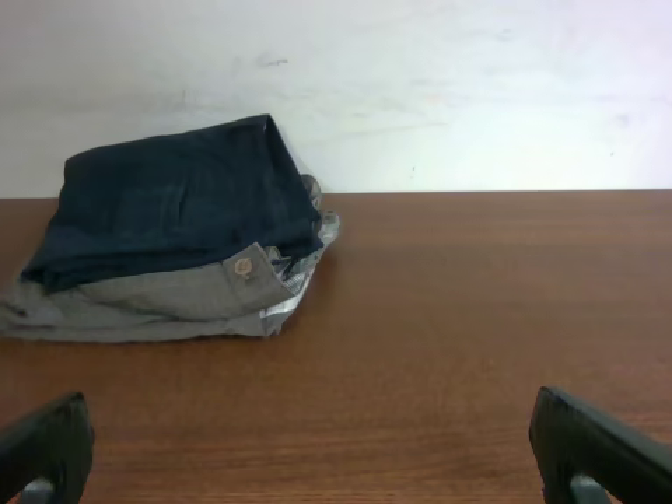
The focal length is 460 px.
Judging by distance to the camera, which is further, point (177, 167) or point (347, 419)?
point (177, 167)

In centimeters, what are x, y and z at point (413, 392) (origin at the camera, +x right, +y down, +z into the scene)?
(5.4, 9.8, 32.0)

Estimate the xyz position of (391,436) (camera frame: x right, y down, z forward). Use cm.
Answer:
(3.5, 11.6, 28.9)

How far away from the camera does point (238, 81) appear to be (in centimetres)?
54.3

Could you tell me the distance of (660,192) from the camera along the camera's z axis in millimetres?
637

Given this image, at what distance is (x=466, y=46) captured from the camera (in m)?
0.540

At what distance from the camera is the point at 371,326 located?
381mm

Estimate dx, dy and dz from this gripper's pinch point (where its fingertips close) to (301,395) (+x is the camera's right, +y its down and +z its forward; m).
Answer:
(-0.019, 0.066, 0.221)

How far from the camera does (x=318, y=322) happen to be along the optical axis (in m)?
0.385

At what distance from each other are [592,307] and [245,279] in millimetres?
305

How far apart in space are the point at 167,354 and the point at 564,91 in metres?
0.548

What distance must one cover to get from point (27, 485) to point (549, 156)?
658 millimetres

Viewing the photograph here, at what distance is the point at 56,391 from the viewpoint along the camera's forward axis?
1.021 ft

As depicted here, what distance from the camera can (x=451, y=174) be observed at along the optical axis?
2.031 feet

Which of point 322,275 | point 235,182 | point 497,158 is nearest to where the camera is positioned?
point 322,275

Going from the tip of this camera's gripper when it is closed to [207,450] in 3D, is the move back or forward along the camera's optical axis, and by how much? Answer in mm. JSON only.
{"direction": "forward", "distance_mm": 180}

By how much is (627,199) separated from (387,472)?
53.8cm

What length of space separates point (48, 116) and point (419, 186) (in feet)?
1.595

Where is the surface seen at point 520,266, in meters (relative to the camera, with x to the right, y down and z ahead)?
(0.186, 0.015, 0.467)

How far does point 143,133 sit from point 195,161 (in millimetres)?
129

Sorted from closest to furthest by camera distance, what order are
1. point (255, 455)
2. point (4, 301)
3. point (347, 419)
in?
point (255, 455) → point (347, 419) → point (4, 301)

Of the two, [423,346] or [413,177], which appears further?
[413,177]

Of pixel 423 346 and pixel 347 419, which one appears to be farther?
pixel 423 346

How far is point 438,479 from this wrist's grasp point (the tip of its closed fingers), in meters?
0.206

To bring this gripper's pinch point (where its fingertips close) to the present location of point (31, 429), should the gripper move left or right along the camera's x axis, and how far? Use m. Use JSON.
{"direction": "left", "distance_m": 0.046}

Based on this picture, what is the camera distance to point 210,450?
10.83 inches

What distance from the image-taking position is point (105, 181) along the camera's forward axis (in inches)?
17.50
